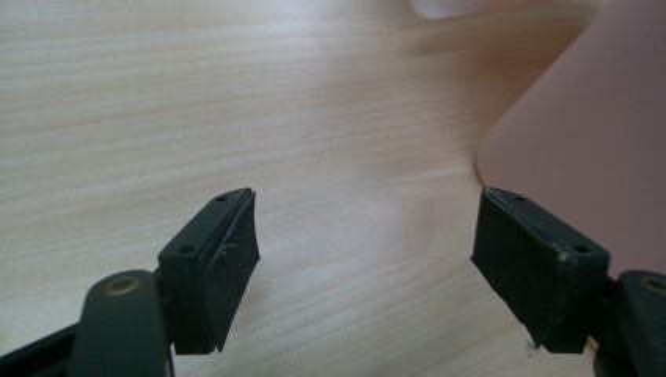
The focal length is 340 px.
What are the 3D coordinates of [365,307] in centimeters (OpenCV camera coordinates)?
(1.3, 4.8, 13.8)

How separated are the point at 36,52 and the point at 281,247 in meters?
0.14

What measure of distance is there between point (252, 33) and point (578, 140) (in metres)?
0.16

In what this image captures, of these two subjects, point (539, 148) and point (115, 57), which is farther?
point (115, 57)

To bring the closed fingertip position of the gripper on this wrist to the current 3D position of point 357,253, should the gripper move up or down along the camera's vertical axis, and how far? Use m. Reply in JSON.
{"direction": "down", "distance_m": 0.020}

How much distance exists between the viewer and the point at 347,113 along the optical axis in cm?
17.5

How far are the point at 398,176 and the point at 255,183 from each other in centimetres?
6.8

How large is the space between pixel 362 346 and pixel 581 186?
10.3cm

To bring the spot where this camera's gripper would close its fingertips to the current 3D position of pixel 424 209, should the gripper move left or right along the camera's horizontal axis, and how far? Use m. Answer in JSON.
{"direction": "right", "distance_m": 0.034}

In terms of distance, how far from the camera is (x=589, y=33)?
0.368 feet

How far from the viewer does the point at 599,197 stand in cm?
12.3

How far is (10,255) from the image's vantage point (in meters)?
0.12

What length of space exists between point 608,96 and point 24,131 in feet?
0.72

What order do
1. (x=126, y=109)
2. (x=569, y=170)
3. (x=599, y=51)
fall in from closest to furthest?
1. (x=599, y=51)
2. (x=569, y=170)
3. (x=126, y=109)

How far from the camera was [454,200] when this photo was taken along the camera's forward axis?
16.6 centimetres

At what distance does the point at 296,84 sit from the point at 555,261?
0.471 feet

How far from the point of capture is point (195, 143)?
152 mm

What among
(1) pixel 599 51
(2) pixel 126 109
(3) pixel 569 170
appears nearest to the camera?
(1) pixel 599 51

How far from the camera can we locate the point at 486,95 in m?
0.20

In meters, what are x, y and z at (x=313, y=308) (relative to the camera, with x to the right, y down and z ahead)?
(-0.008, 0.047, 0.134)

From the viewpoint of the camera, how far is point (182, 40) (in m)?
0.17

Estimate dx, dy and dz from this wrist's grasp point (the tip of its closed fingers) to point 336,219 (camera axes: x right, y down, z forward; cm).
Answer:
(-0.8, 0.6, 3.7)

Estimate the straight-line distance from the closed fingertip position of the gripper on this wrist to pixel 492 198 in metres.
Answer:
0.04

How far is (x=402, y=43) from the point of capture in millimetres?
205

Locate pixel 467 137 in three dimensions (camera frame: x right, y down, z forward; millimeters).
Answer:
(73, -28, 185)

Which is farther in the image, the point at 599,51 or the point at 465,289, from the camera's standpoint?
the point at 465,289

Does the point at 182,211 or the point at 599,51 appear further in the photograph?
the point at 182,211
